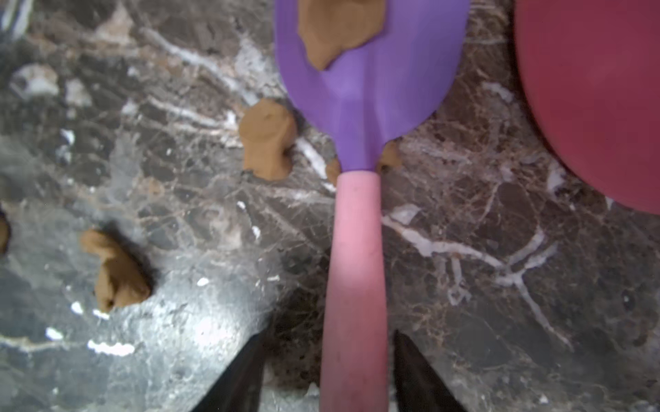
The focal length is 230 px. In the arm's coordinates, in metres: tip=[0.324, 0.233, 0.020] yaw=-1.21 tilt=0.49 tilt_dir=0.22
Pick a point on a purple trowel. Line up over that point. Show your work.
Purple trowel: pixel (365, 100)
Going straight down, the gripper lands at: (328, 343)
Offset right in the picture ≈ 0.014 m
Offset up in the picture ≈ 0.092 m
Picture right, in the arm's axes = (cos(yaw), sin(yaw)) = (cos(-1.21), sin(-1.21)) = (0.353, -0.936)
Picture up, in the arm's axes = (-sin(yaw), cos(yaw)) = (0.936, 0.353)
Move = offset right × picture right + offset up × picture up = 0.014 × (0.353, -0.936) + 0.092 × (0.936, 0.353) = (0.091, 0.019) m
New position = tip + move = (0.324, 0.233) + (0.091, 0.019) = (0.415, 0.252) m
Distance to move = √(0.091² + 0.019²) = 0.093 m
Already lined up (within 0.02 m)? 0.093 ≥ 0.02, so no
